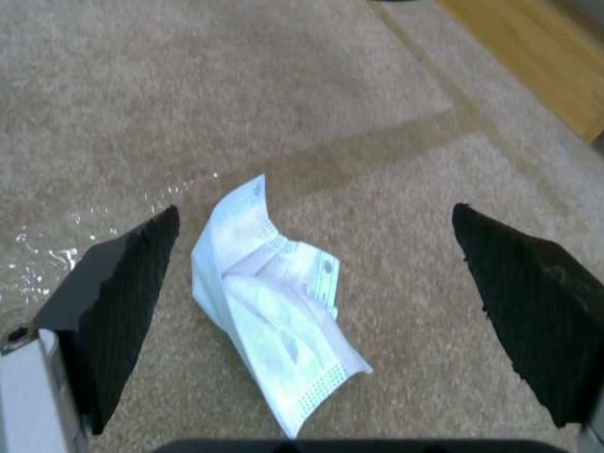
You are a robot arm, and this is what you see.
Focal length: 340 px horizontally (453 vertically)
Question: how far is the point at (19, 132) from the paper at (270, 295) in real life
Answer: ~196 mm.

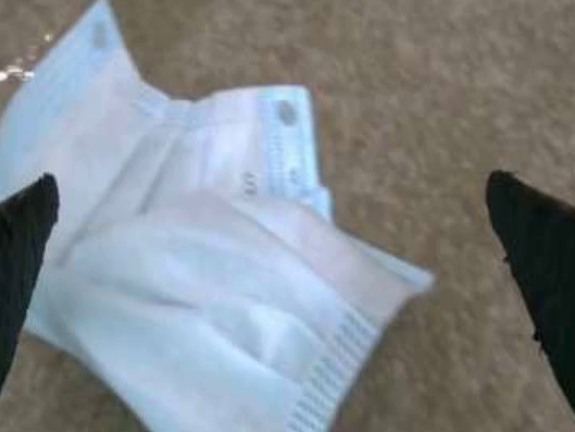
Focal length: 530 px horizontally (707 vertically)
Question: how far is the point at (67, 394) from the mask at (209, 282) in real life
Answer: ~51 mm.

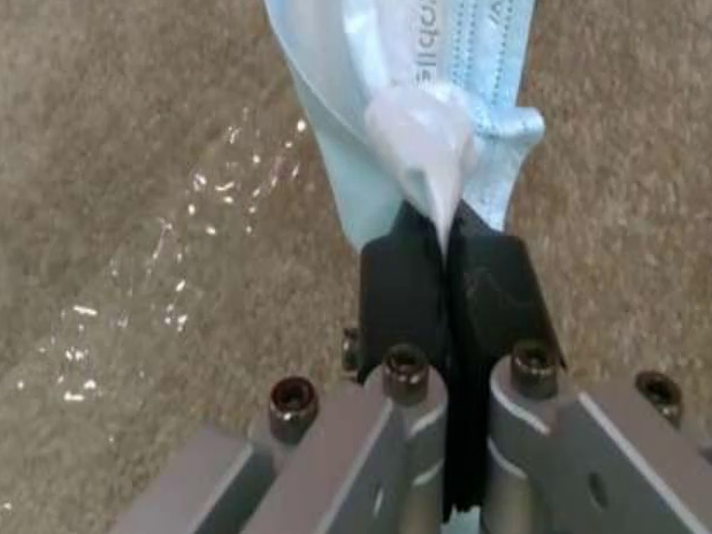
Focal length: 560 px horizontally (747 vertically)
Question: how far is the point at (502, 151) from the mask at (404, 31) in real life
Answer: ~34 mm.

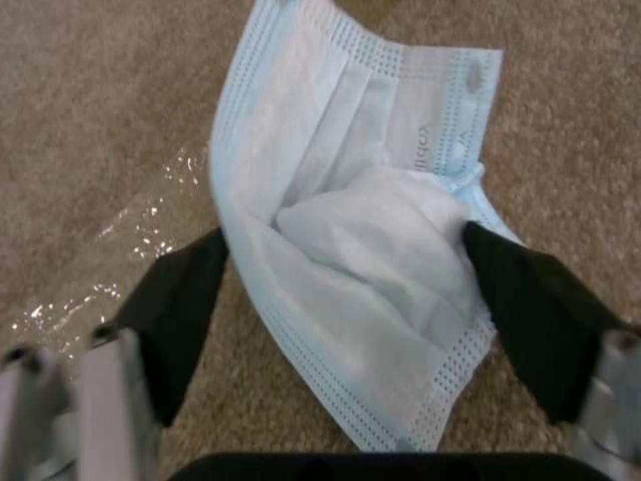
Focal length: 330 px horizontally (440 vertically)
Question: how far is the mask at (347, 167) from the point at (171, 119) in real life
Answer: ~106 mm.

